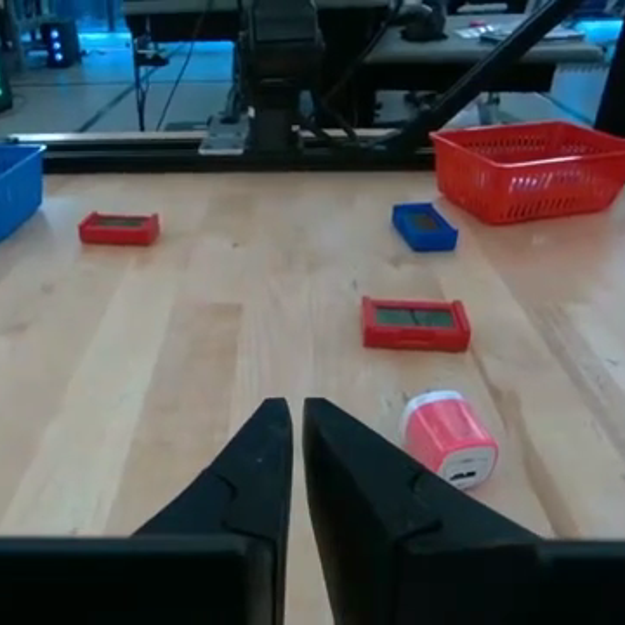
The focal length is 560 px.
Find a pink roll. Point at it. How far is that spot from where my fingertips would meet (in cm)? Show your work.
Where the fingertips would meet: at (291, 417), depth: about 11.0 cm
Pink roll: at (448, 440), depth: about 23.8 cm
Ahead = object depth - fingertip depth = 23.8 - 11.0 = 12.8 cm
Right of the fingertips: about 7.9 cm
Down from the fingertips: about 3.2 cm
Total distance = sqrt(ahead^2 + right^2 + down^2) = sqrt(12.8^2 + 7.9^2 + 3.2^2) = 15.4 cm
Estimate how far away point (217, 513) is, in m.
0.06
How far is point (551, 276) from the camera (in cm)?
40.7
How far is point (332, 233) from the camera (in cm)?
48.5
